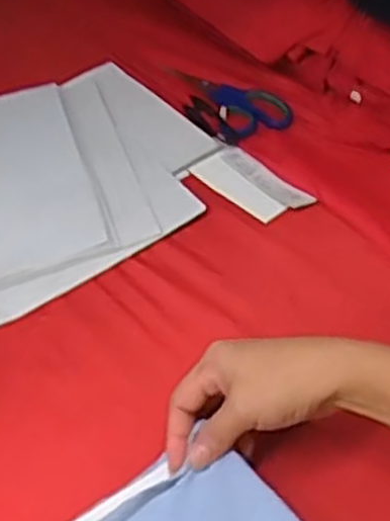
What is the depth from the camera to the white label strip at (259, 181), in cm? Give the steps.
Opposite edges: (189, 168), (316, 200)
Real size parallel to the image plane: about 12.1 cm
Size in the image = sqrt((316 - 189)^2 + (200 - 168)^2) = 131 px
Focal length: about 780 px
Distance from the camera = focal length * real size / size in the image = 780 * 12.1 / 131 = 72.0 cm
